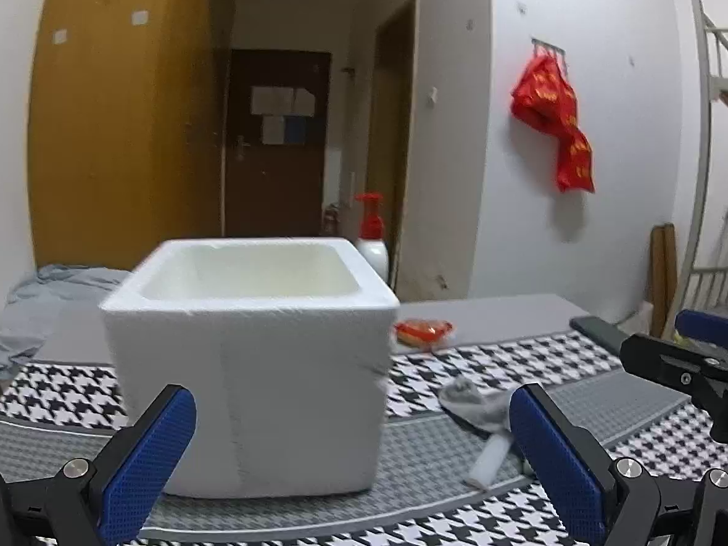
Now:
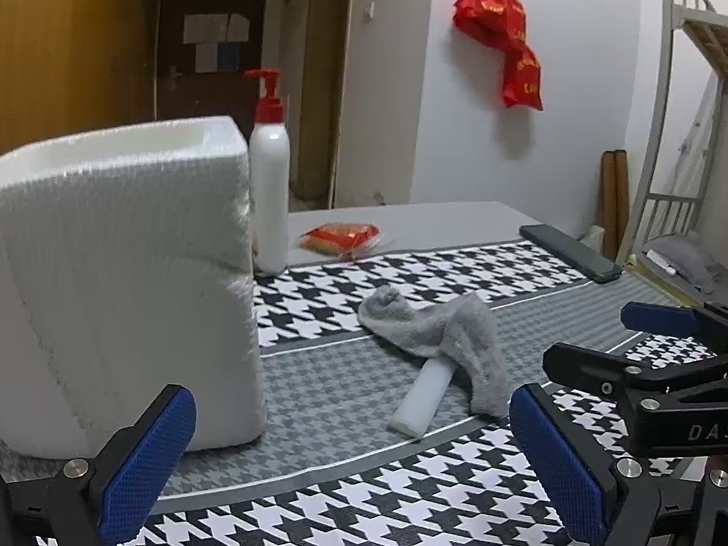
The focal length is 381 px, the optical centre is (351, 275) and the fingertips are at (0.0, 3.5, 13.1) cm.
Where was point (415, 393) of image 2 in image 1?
[482, 458]
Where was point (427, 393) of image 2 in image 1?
[492, 458]
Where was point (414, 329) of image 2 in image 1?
[483, 410]
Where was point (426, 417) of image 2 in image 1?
[491, 475]
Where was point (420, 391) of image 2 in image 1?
[486, 456]
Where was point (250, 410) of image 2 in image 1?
[370, 466]
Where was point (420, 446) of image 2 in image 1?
[485, 495]
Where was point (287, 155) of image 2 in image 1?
[385, 266]
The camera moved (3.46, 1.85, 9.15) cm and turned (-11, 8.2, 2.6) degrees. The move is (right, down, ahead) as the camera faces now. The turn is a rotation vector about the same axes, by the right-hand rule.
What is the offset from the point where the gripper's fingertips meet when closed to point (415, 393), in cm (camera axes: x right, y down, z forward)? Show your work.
Match in image 1: (482, 458)
Lens distortion: too large to triangulate
Estimated depth ≈ 23.6 cm
Right of the camera ≈ 4.1 cm
Down from the camera ≈ 7.6 cm
From the fingertips = (right, down, depth) - fingertips = (4.1, 7.6, 23.6) - (0.0, 3.5, 13.1) = (4.1, 4.1, 10.5) cm
Between the fingers? no
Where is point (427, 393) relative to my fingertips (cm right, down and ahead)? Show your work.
Match in image 1: (492, 458)
Lens distortion: too large to triangulate
Estimated depth ≈ 23.6 cm
Right of the camera ≈ 5.0 cm
Down from the camera ≈ 7.7 cm
From the fingertips = (right, down, depth) - fingertips = (5.0, 7.7, 23.6) - (0.0, 3.5, 13.1) = (5.0, 4.2, 10.5) cm
Between the fingers? no
